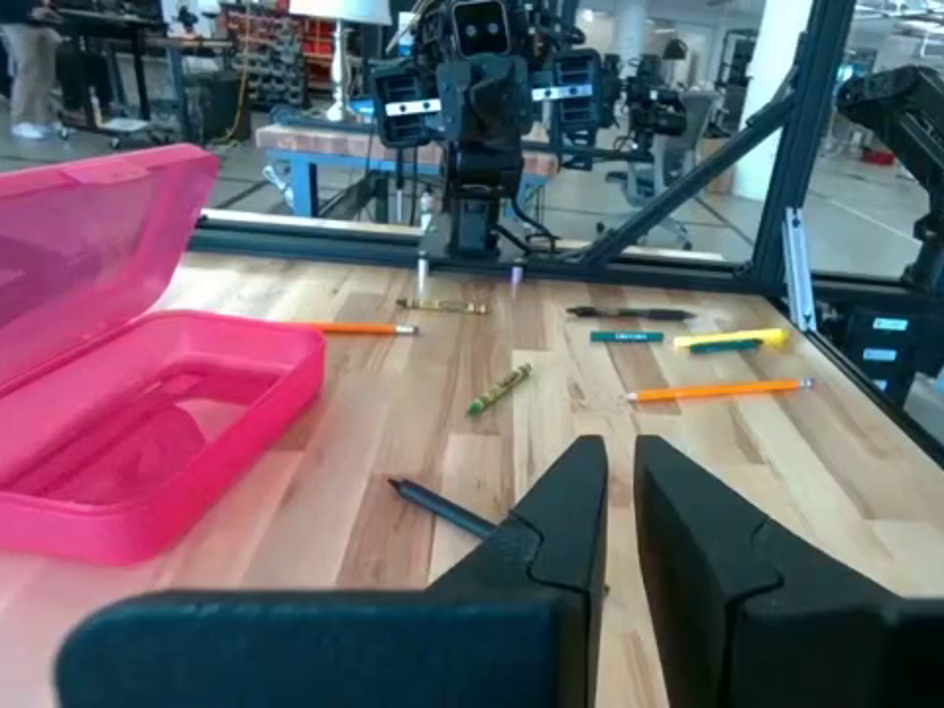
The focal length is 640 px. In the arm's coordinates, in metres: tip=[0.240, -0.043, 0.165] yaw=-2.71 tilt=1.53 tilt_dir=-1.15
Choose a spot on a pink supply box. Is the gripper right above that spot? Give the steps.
Pink supply box: at (113, 410)
Going straight down, the gripper lands: below the image
Offset right in the image ≈ -0.290 m
Offset up in the image ≈ 0.271 m
Image right, in the arm's axes = (cos(yaw), sin(yaw)) = (cos(-2.71), sin(-2.71)) = (-0.908, -0.418)
Image up, in the arm's axes = (-sin(yaw), cos(yaw)) = (0.418, -0.908)
Move = offset right × image right + offset up × image up = -0.290 × (-0.908, -0.418) + 0.271 × (0.418, -0.908) = (0.377, -0.125) m
Target = tip + move = (0.240, -0.043) + (0.377, -0.125) = (0.617, -0.168) m
Length of the move = √(0.377² + (-0.125)²) = 0.397 m
Lined up (within 0.02 m)? 0.397 ≥ 0.02, so no
